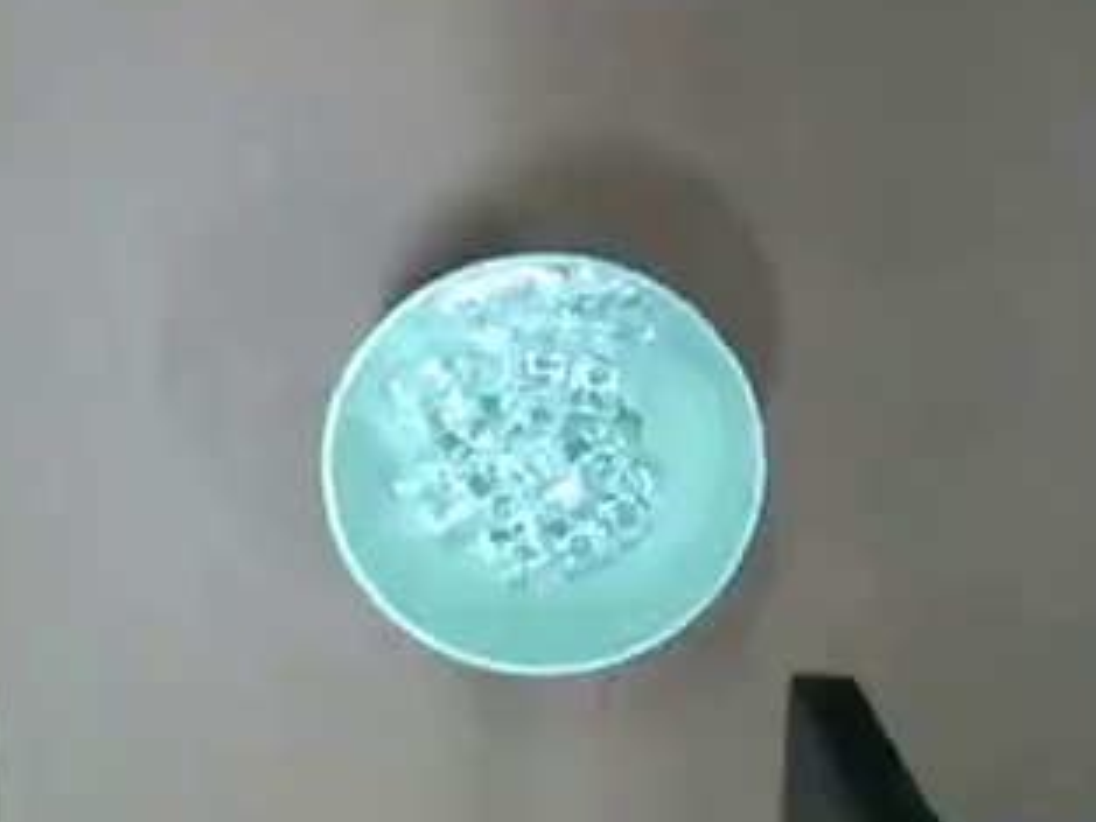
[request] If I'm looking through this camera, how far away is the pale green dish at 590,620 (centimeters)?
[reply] 43.6 centimetres
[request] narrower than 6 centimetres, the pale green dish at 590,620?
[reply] No
